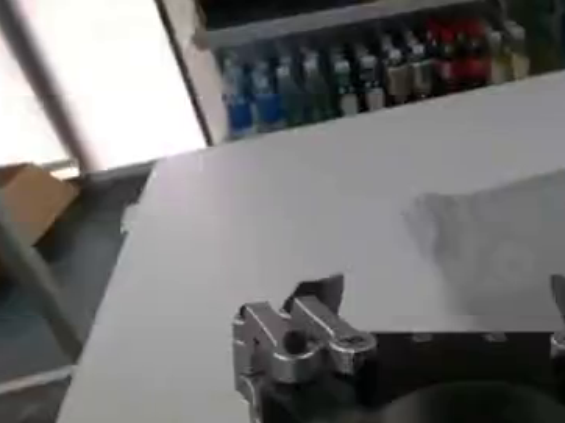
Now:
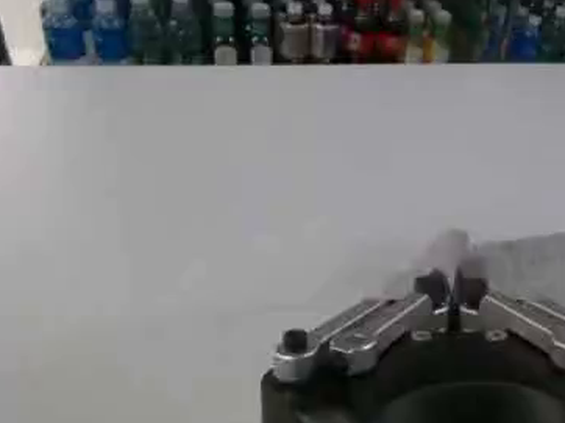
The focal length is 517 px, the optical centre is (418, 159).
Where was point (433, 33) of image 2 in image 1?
[512, 48]
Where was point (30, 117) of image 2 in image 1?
[258, 163]
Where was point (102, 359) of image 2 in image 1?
[313, 251]
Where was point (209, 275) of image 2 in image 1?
[351, 219]
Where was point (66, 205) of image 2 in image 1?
[285, 199]
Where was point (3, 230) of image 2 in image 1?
[264, 212]
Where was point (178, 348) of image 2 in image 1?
[342, 245]
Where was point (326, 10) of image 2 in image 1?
[419, 49]
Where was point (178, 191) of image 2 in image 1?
[332, 186]
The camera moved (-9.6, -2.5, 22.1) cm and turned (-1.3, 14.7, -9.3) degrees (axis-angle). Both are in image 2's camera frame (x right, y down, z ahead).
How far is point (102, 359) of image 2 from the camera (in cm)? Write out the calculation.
In image 1: (313, 251)
Lens distortion: small
With the camera's turn undone = (313, 251) rotated by (1.3, -14.7, 9.3) degrees = (151, 216)
Shift in y = 216 - 359 = -143 px
Pixels from centre = 216 - 159 = 57 px
Depth = (focal length * move down - pixels from centre * move ahead) / shift = (517 * (-2.5) - 57 * 22.1) / (-143) = (-1292.5 - 1259.7) / (-143) = -2552.2 / (-143) = 17.8 cm
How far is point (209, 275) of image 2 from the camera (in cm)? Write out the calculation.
In image 1: (351, 219)
Lens distortion: small
With the camera's turn undone = (351, 219) rotated by (1.3, -14.7, 9.3) degrees = (200, 187)
Shift in y = 187 - 275 = -88 px
Pixels from centre = 187 - 159 = 28 px
Depth = (focal length * move down - pixels from centre * move ahead) / shift = (517 * (-2.5) - 28 * 22.1) / (-88) = (-1292.5 - 618.8) / (-88) = -1911.3 / (-88) = 21.7 cm
